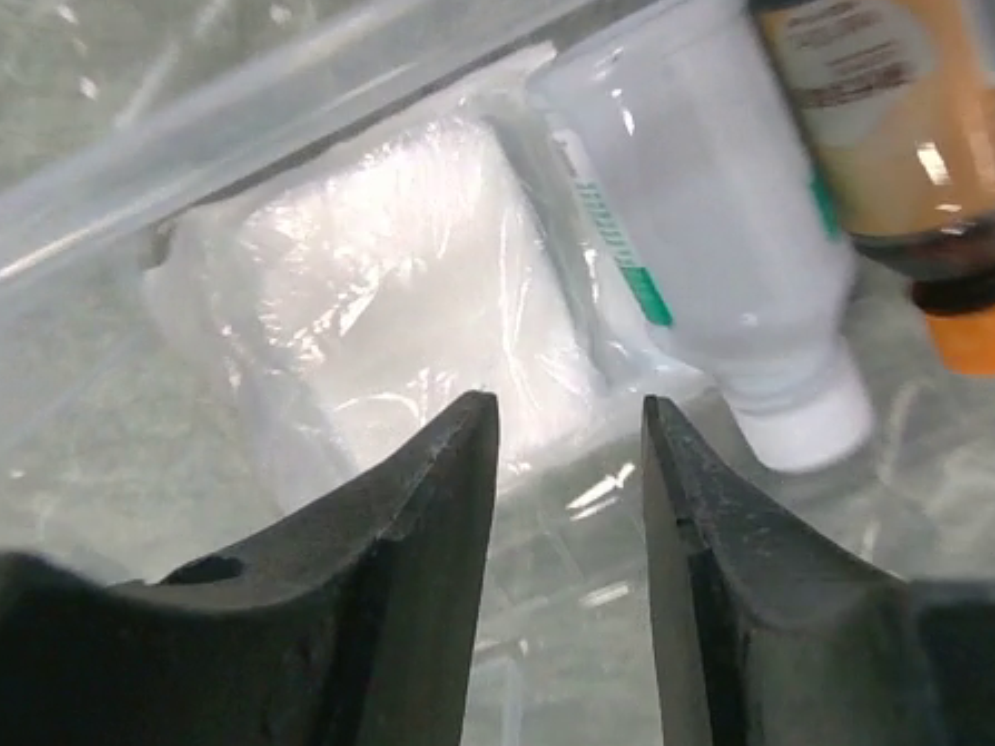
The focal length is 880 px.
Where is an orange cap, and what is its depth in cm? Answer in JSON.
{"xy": [993, 341], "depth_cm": 17.8}
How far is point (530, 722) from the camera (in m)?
0.258
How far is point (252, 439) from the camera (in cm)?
22.2
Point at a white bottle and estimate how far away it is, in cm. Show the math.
Position in the image: (702, 192)
Endpoints: (634, 288), (825, 192)
Size in the image = √((825 - 634)² + (288 - 192)²) = 214 px
Real size ≈ 4.1 cm
Distance from the camera = focal length · real size / size in the image = 880 · 4.1 / 214 = 16.9 cm
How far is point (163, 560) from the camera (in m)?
0.235
